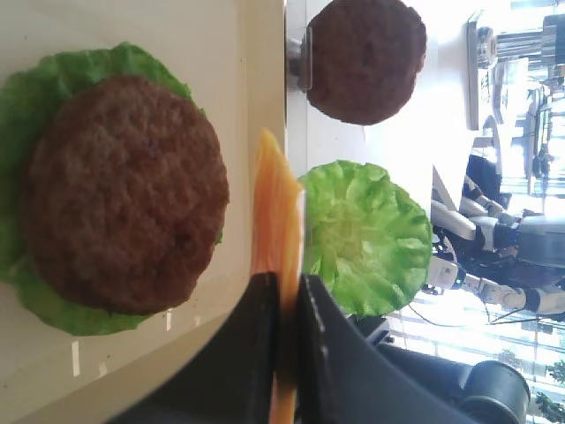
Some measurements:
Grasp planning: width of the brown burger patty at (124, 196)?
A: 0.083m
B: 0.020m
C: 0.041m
A: 0.083m
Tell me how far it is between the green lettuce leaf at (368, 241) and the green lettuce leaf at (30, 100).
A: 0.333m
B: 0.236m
B: 0.236m
